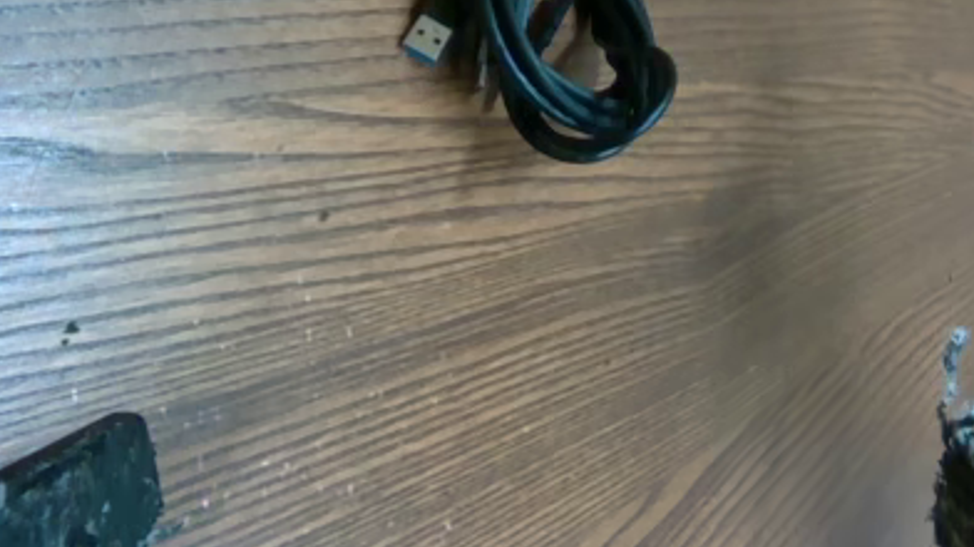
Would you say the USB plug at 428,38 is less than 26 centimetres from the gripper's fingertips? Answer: Yes
